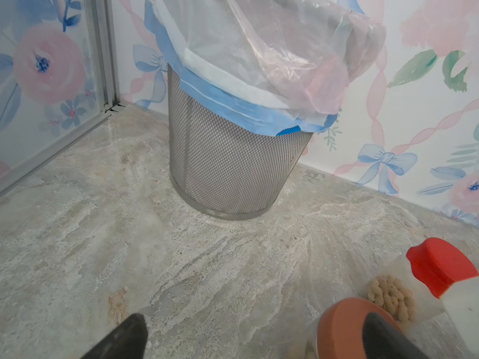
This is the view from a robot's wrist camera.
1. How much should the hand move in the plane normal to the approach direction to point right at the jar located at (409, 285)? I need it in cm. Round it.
19 centimetres to the right / 14 centimetres down.
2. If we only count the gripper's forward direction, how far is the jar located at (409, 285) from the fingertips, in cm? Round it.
14 centimetres.
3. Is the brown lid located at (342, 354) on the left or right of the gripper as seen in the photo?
Right.
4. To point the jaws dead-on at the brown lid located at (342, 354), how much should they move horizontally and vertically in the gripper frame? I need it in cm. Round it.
7 centimetres to the right / 10 centimetres down.
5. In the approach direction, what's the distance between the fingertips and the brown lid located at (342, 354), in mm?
42 millimetres.
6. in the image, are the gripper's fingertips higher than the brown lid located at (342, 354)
Yes.
